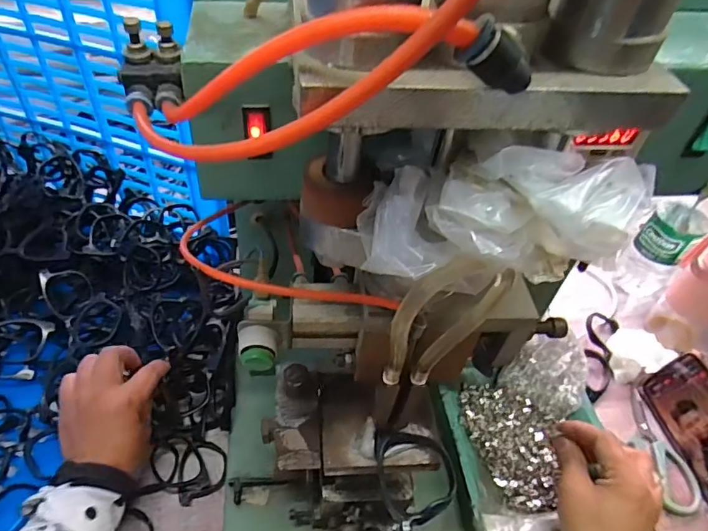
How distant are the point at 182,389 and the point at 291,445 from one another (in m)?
0.261

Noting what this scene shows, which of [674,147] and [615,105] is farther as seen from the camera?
[674,147]

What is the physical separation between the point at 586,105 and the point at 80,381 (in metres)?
0.407

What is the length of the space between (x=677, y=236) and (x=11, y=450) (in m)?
0.791

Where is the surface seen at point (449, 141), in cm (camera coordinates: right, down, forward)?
(3.8, -5.0, 21.1)

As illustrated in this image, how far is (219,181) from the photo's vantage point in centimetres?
27.5

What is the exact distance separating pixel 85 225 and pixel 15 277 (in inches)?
4.08

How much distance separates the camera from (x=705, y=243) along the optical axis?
61.0 cm

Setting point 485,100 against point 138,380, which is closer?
point 485,100

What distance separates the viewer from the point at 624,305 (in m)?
0.721

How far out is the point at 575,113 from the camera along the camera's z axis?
0.178 m

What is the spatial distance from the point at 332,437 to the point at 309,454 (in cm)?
1.9

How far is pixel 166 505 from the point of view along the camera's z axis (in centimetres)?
44.4

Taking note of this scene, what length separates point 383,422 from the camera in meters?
0.312

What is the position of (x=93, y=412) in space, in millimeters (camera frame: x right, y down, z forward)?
(-211, 119, 374)

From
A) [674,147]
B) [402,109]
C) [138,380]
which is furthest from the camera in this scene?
[138,380]

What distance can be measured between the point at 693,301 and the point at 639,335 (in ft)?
0.232

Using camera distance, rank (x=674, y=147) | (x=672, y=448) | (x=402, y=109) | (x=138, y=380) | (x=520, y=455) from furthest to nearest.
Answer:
(x=672, y=448), (x=520, y=455), (x=138, y=380), (x=674, y=147), (x=402, y=109)

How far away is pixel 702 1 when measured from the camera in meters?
0.351

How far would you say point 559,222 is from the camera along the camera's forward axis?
0.172 metres

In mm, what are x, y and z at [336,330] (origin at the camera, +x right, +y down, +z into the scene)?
(-10, 37, 278)

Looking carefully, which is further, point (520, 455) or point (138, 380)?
point (520, 455)

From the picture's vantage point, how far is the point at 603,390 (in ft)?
1.986
